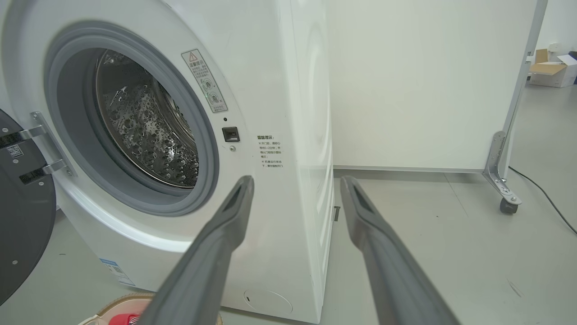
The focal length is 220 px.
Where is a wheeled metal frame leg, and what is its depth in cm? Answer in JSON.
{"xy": [511, 201], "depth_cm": 72.0}
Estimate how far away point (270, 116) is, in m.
0.27
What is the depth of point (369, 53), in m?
0.77
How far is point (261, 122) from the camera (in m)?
0.28
